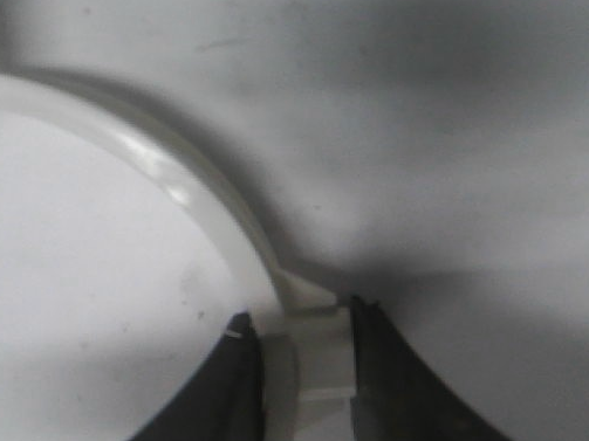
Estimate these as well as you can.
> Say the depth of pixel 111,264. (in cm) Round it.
13
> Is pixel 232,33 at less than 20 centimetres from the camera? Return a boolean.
true
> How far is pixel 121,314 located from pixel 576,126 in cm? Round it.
11
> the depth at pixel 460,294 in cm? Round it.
13
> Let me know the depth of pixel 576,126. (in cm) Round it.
12
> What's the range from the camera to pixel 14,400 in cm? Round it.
14
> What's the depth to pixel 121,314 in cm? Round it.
13
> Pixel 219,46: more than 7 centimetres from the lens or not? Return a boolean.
true
